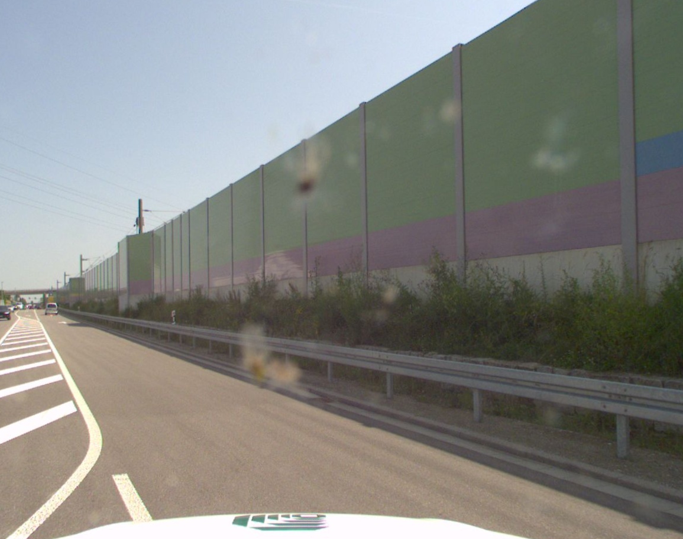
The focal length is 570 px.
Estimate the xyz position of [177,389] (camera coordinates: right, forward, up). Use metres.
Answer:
(-3.02, 10.05, -2.15)

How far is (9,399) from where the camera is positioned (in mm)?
8690

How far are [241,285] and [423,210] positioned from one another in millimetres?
12700

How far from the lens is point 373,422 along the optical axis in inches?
300

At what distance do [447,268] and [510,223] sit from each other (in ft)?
6.49

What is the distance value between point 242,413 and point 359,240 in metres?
8.90

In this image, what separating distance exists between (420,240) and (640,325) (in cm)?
659

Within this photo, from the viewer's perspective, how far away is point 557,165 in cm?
1064

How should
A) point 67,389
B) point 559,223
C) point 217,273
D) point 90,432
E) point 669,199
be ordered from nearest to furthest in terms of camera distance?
point 90,432 → point 669,199 → point 67,389 → point 559,223 → point 217,273

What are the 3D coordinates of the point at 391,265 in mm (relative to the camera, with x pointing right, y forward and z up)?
(1183, 14840, 86)

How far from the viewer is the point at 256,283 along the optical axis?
21.5 m

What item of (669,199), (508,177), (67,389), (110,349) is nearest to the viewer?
(669,199)

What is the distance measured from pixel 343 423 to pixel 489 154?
22.5 ft

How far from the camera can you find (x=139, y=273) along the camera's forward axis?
4217 centimetres

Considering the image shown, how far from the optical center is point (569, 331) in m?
9.23

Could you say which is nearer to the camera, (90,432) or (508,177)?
(90,432)

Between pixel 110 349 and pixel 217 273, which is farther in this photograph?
pixel 217 273

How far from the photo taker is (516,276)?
1136 cm

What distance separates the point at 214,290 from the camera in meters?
28.2

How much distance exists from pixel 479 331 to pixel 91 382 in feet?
24.7

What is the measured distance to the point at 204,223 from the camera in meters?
29.6

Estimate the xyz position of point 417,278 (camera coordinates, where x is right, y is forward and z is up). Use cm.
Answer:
(171, 1400, -22)

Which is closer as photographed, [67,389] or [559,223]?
[67,389]
